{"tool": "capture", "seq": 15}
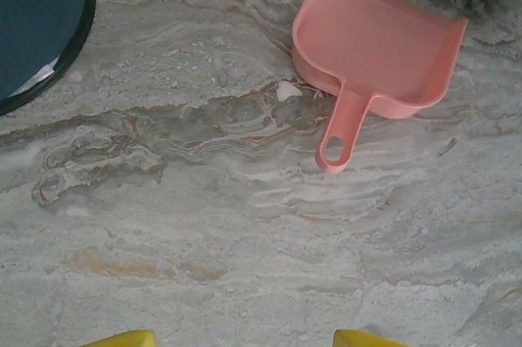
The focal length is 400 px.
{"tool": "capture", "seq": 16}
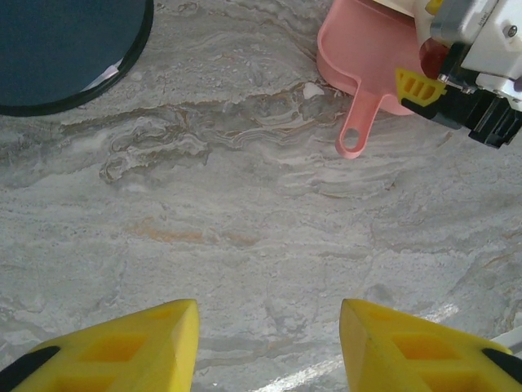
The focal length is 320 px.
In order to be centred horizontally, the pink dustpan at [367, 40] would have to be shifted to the left.
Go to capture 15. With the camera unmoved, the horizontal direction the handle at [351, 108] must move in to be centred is left.
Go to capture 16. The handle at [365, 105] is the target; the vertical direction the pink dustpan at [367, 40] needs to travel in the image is down.
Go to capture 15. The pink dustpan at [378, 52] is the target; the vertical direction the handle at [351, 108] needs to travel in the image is up.
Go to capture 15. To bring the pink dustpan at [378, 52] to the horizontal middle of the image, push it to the left.
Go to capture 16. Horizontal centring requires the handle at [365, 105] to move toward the left.
